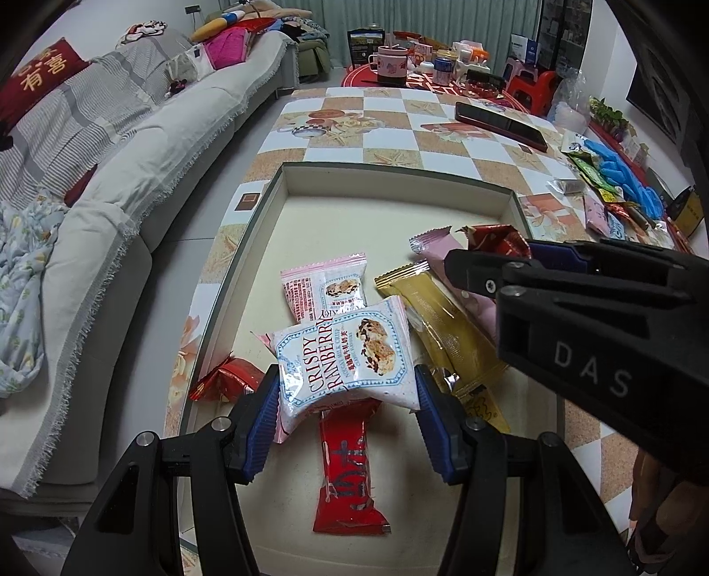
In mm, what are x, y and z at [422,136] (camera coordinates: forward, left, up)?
(291, -95, 211)

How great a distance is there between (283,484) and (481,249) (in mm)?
160

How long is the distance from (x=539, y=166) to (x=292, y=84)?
2.109m

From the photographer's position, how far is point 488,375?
128 millimetres

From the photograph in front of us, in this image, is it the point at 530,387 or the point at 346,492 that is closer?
the point at 346,492

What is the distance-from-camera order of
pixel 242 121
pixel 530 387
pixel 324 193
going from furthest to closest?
pixel 242 121, pixel 324 193, pixel 530 387

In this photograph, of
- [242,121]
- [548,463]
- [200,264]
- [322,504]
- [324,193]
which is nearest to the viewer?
[548,463]

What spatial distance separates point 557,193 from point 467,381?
28.8 centimetres

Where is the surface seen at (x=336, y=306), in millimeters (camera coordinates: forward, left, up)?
(154, 6, -2)

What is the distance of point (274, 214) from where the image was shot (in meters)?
0.212

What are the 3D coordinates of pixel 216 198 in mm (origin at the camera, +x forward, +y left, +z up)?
(1037, 581, 460)

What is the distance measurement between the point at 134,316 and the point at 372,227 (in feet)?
3.163

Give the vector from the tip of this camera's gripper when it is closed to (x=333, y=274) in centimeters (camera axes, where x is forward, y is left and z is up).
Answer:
(3.9, 0.9, 5.3)

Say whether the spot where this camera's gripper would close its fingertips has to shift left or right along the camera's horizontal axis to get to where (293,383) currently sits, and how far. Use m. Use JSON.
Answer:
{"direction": "left", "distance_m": 0.021}

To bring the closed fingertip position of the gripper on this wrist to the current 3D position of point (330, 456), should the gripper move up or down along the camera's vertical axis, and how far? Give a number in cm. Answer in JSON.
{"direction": "down", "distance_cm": 4.0}

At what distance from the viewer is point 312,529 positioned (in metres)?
0.113

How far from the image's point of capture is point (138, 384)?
0.648 m

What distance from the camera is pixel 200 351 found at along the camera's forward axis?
131mm

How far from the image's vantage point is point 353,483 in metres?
0.108

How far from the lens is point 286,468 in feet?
0.429

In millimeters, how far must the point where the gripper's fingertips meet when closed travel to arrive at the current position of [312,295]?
54

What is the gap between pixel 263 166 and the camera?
0.264 meters

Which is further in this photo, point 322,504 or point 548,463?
point 322,504

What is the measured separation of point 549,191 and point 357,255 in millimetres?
268

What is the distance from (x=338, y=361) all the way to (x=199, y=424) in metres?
0.096

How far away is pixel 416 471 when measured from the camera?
12.7 cm

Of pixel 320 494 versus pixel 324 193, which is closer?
pixel 320 494
